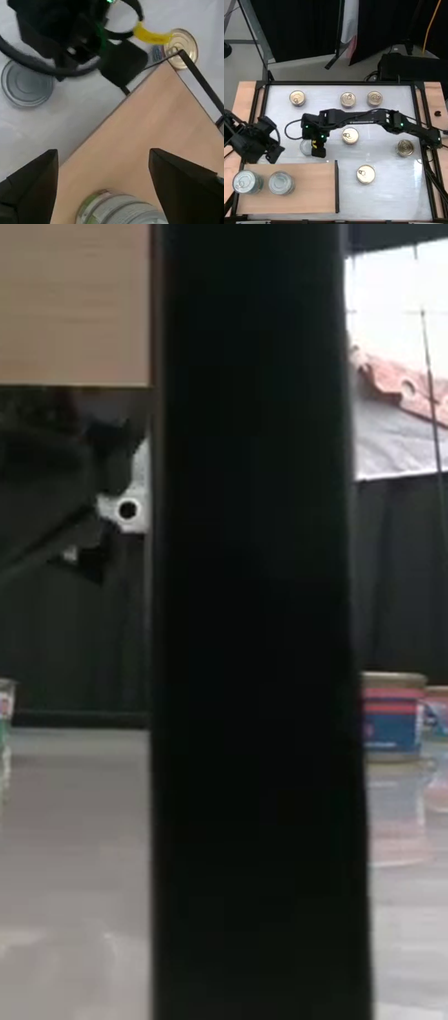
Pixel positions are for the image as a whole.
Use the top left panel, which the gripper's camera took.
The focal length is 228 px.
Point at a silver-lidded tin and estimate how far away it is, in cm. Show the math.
Location: (26, 83)
Edges: (0, 78), (49, 97)
Span in the image = sqrt((49 - 0)^2 + (97 - 78)^2) = 53 px
Real span ≈ 8.1 cm
Distance from the camera = focal length * real span / span in the image = 228 * 8.1 / 53 = 34.8 cm
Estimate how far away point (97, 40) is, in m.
0.256
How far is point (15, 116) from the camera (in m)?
0.395
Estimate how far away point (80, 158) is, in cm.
27.1
